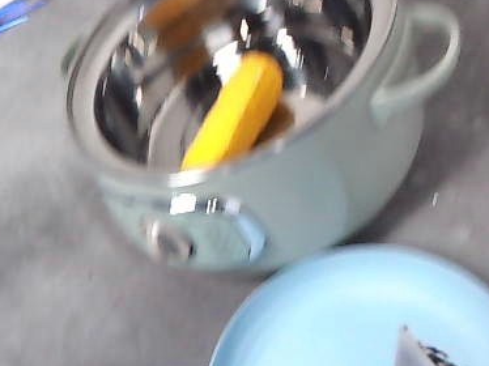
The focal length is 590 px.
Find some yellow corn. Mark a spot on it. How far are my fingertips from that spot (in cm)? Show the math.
Where the fingertips would meet: pixel (198, 356), depth: about 13.4 cm
Yellow corn: pixel (238, 114), depth: about 43.7 cm
Forward = object depth - fingertip depth = 43.7 - 13.4 = 30.3 cm
Right of the fingertips: about 2.9 cm
Down from the fingertips: about -12.1 cm
Total distance = sqrt(forward^2 + right^2 + down^2) = sqrt(30.3^2 + 2.9^2 + (-12.1)^2) = 32.8 cm
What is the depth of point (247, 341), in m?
0.416
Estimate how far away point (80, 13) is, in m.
0.769
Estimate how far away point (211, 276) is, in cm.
47.2
